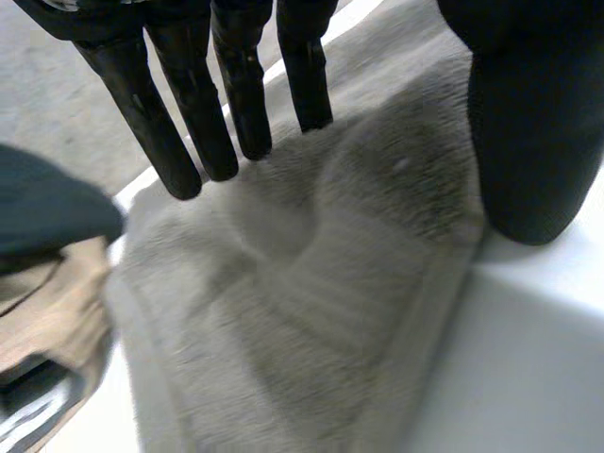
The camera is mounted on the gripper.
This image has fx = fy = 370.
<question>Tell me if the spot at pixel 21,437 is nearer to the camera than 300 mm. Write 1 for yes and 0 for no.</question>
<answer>1</answer>
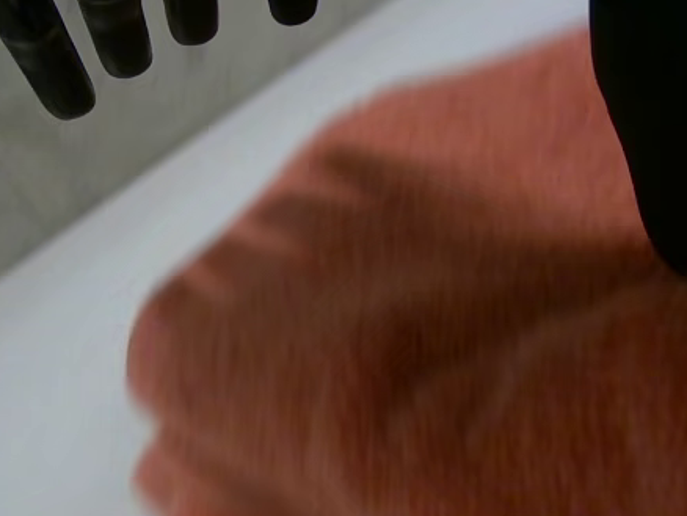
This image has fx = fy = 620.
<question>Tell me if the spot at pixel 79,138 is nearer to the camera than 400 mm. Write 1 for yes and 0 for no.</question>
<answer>0</answer>
